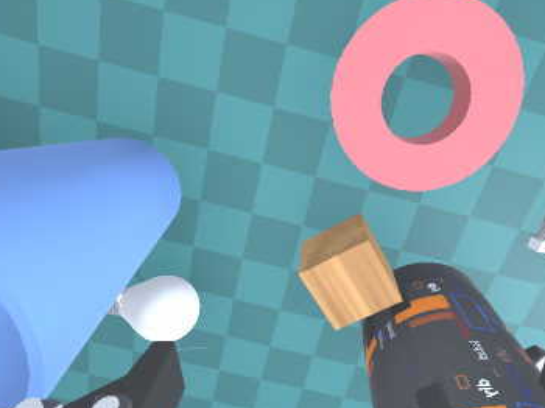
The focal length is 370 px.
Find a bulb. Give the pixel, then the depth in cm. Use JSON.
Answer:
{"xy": [159, 307], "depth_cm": 16.4}

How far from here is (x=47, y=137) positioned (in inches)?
6.91

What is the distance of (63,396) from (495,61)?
0.916 ft

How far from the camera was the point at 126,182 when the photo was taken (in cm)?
12.9

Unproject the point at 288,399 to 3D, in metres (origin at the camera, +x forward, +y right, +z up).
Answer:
(0.208, 0.010, -0.115)

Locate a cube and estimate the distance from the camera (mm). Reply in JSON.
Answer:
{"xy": [348, 273], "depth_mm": 144}

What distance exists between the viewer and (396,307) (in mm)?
149

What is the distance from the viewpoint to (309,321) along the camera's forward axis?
189 mm

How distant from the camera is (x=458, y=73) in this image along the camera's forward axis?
0.136 meters

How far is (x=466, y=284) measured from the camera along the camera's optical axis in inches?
6.15

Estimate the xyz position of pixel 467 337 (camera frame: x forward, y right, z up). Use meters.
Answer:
(0.119, 0.067, -0.046)

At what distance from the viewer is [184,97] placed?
162 millimetres

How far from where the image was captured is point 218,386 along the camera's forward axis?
0.211 m
